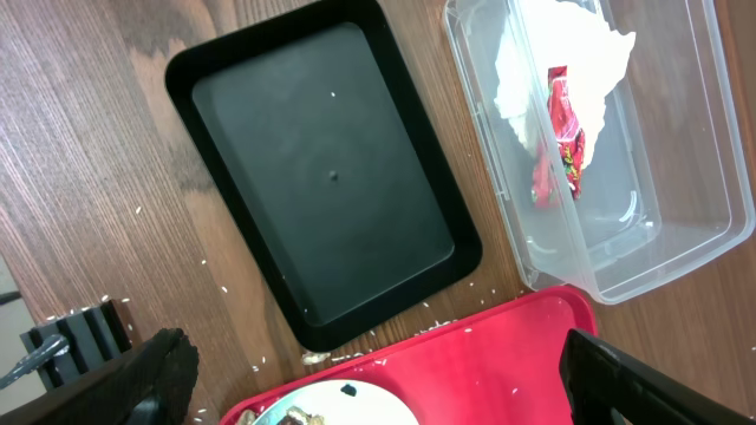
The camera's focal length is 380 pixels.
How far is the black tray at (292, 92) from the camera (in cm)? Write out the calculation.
True span ≈ 28.1 cm
Edges: (261, 23), (403, 308)
Span in pixels = √((403 - 261)² + (308 - 23)²) = 318 px
Depth = focal length × true span / span in pixels = 380 × 28.1 / 318 = 33.6 cm
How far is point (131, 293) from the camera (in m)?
0.32
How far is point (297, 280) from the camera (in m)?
0.35
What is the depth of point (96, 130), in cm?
31.1
